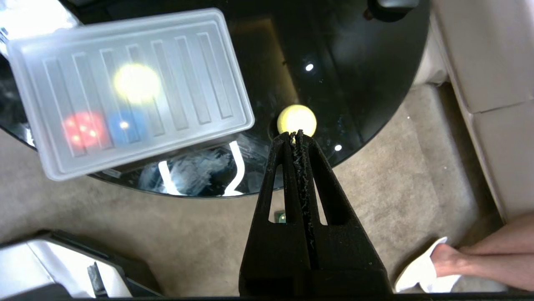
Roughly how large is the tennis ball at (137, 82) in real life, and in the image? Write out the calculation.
Real size ≈ 5.6 cm
Opposite edges: (137, 63), (137, 103)
Size in pixels = 103 - 63 = 40 px
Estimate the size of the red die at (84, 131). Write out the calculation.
Real size ≈ 4.5 cm
Opposite edges: (80, 112), (88, 147)
Size in pixels = √((88 - 80)² + (147 - 112)²) = 36 px
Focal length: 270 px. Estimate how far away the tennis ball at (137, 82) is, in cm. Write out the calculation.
Depth = focal length · real size / size in pixels = 270 · 5.6 / 40 = 37.8 cm
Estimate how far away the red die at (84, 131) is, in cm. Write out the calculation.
Depth = focal length · real size / size in pixels = 270 · 4.5 / 36 = 33.8 cm
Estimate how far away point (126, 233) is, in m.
0.771
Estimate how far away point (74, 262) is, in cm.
53.5
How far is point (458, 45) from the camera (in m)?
0.865
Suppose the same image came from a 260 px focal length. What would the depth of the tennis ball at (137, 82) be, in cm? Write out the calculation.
Depth = focal length · real size / size in pixels = 260 · 5.6 / 40 = 36.4 cm
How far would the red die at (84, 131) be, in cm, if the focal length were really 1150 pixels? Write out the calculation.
Depth = focal length · real size / size in pixels = 1150 · 4.5 / 36 = 143.8 cm
